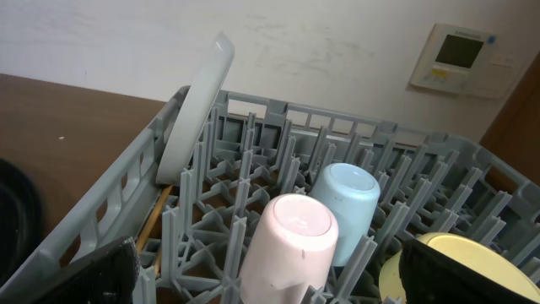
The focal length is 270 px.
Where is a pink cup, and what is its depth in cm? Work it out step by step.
Location: (288, 260)
Endpoints: (251, 242), (329, 266)
Size in pixels = √((329 - 251)² + (266 - 242)²) = 82 px
True size ≈ 6.0 cm
Depth = focal length × true size / size in pixels = 270 × 6.0 / 82 = 19.8 cm
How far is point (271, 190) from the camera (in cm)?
37.8
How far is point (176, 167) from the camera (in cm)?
25.7
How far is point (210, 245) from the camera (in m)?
0.273
